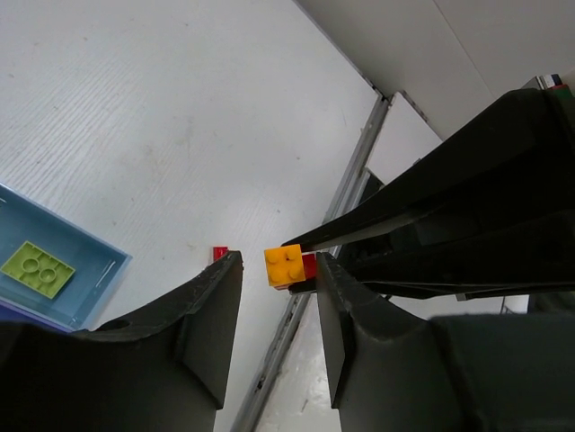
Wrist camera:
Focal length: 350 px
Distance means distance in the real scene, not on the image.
Q: What is the distance between the point at (553, 184) and the point at (452, 276), measured point to point? Roughly is fine. Answer in a sentence.
A: That's roughly 45 millimetres.
Q: distance from the point at (271, 121) to the point at (335, 107)? Roughly is fine. Answer in a sentence.
A: The distance is about 135 millimetres.
Q: How much distance separates the camera from the point at (364, 211)? Roughly is fine. Tell me briefly.
A: 154 millimetres from the camera.
Q: Quick one: the point at (452, 276) nearer the lens than the point at (271, 121)?
A: yes
